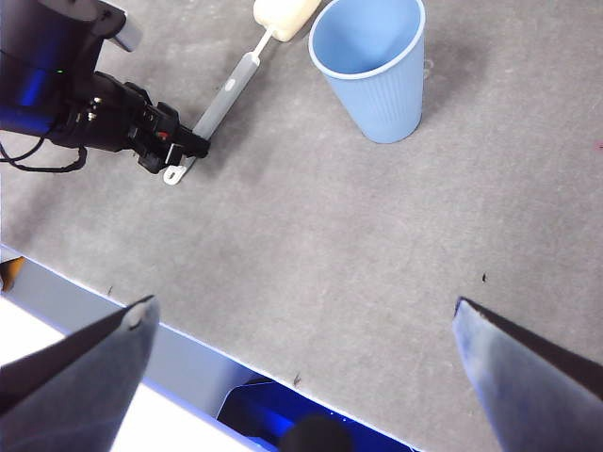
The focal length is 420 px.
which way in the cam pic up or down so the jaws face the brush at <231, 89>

Move the hand up.

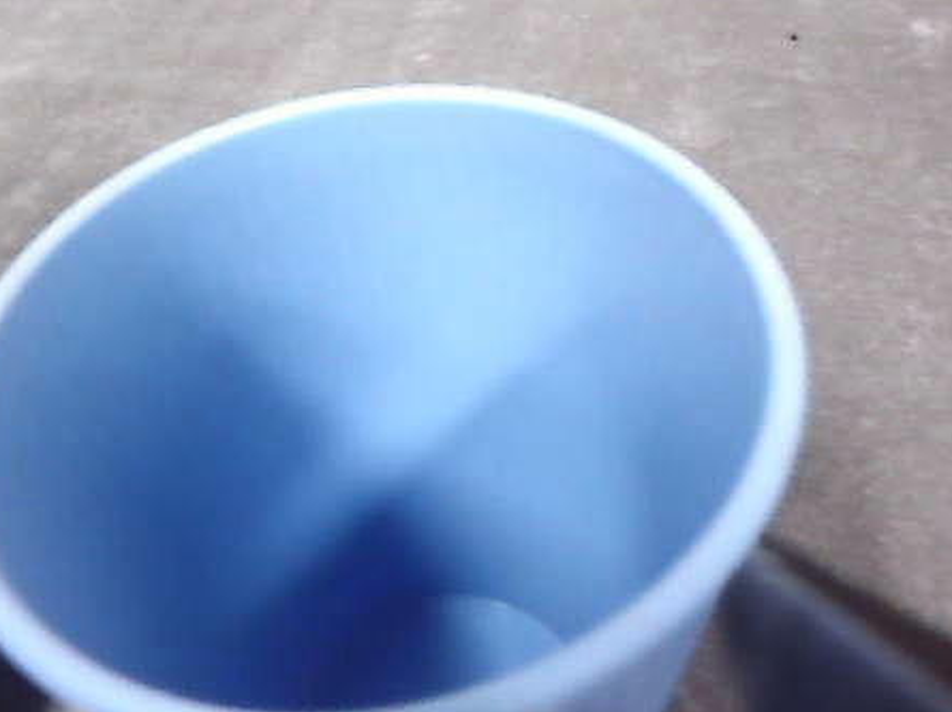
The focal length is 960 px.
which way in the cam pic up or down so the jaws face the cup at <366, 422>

Move the hand up.

